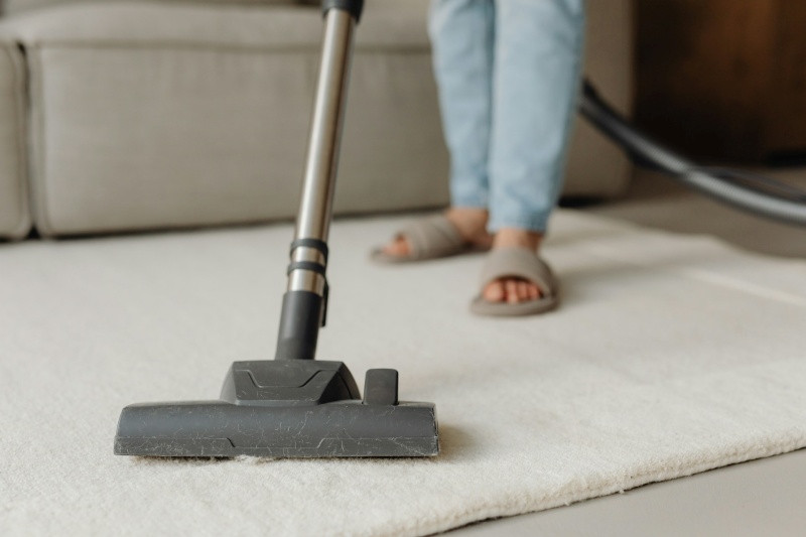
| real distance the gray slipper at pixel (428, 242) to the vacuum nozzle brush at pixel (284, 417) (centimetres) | 78 |
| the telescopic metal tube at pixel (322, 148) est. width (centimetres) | 3 |
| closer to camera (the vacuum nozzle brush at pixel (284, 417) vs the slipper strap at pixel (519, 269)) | vacuum nozzle brush |
